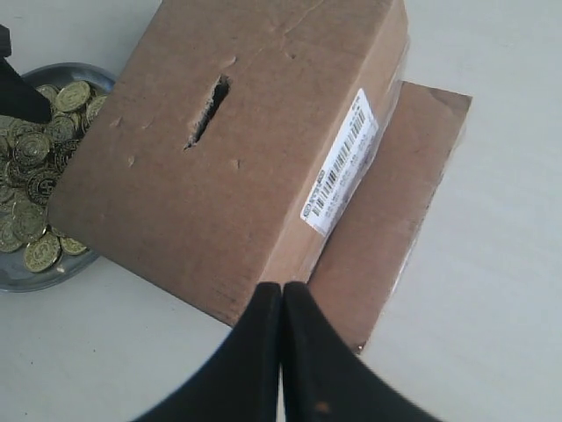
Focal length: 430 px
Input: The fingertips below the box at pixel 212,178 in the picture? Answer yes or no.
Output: yes
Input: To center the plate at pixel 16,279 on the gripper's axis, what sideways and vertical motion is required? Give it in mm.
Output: 212 to the left; 118 down
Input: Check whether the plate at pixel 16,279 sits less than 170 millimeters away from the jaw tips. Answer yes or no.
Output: no
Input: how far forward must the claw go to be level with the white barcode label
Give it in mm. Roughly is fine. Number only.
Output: 139
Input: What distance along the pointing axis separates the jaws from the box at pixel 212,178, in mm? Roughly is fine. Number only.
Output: 113
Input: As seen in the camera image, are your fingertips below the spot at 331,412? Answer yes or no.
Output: no
